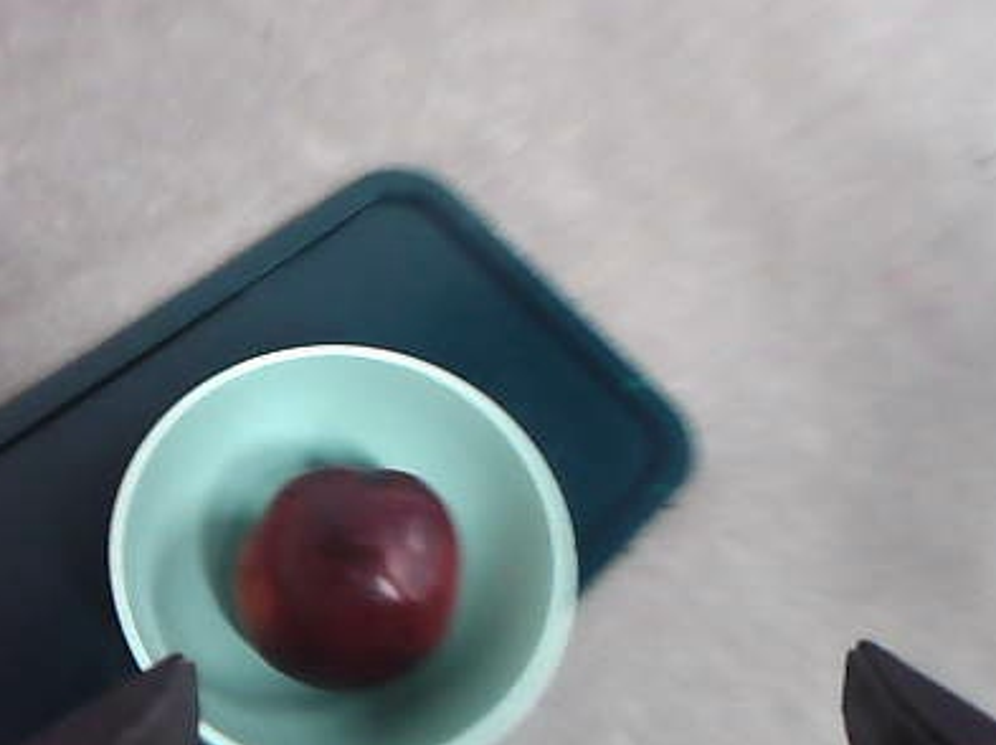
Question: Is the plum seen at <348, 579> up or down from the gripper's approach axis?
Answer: Down.

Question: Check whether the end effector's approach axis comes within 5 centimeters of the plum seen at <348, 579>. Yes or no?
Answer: No.

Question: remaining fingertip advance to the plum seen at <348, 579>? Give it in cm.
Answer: 16.3 centimeters.

